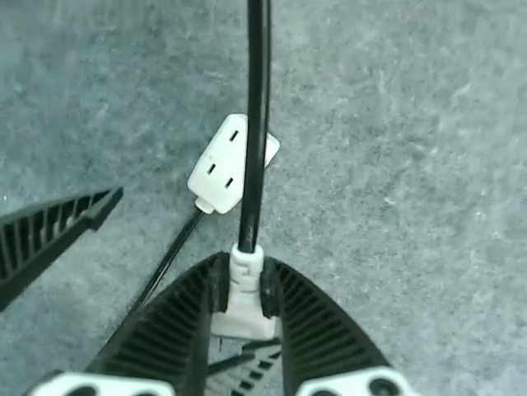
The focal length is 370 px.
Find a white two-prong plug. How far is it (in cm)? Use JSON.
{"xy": [239, 301], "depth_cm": 12.6}
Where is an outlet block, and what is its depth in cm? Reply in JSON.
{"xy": [224, 164], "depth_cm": 19.4}
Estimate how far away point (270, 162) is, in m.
0.210
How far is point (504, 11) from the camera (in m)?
0.188
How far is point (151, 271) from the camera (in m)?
0.227
